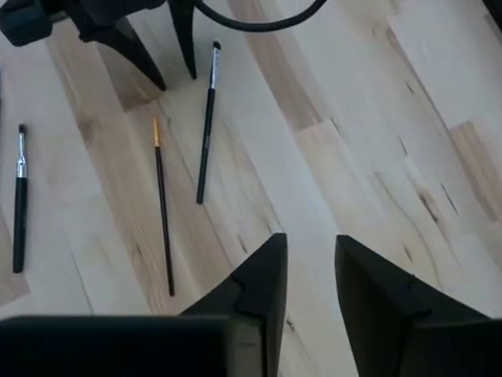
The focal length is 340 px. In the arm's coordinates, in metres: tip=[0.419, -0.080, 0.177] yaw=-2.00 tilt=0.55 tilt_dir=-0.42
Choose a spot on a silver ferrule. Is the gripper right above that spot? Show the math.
Silver ferrule: at (22, 171)
Spot straight below the gripper: (291, 252)
Error right in the picture ~ -0.240 m
Error up in the picture ~ 0.068 m
Picture right, in the arm's axes = (cos(yaw), sin(yaw)) = (cos(-2.00), sin(-2.00)) = (-0.416, -0.909)
Picture up, in the arm's axes = (-sin(yaw), cos(yaw)) = (0.909, -0.416)
Move = error right * picture right + error up * picture up = -0.240 * (-0.416, -0.909) + 0.068 * (0.909, -0.416) = (0.162, 0.190) m
Goal = tip + move = (0.419, -0.080) + (0.162, 0.190) = (0.581, 0.110) m
Length of the move = sqrt(0.162**2 + 0.190**2) = 0.250 m
Lined up (within 0.02 m)? 0.250 >= 0.02, so no
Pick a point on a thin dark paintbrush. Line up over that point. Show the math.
Thin dark paintbrush: at (157, 135)
Spot straight below the gripper: (291, 252)
Error right in the picture ~ -0.123 m
Error up in the picture ~ 0.102 m
Picture right, in the arm's axes = (cos(yaw), sin(yaw)) = (cos(-2.00), sin(-2.00)) = (-0.416, -0.909)
Picture up, in the arm's axes = (-sin(yaw), cos(yaw)) = (0.909, -0.416)
Move = error right * picture right + error up * picture up = -0.123 * (-0.416, -0.909) + 0.102 * (0.909, -0.416) = (0.144, 0.069) m
Goal = tip + move = (0.419, -0.080) + (0.144, 0.069) = (0.563, -0.011) m
Length of the move = sqrt(0.144**2 + 0.069**2) = 0.160 m
Lined up before moving (within 0.02 m)? 0.160 >= 0.02, so no
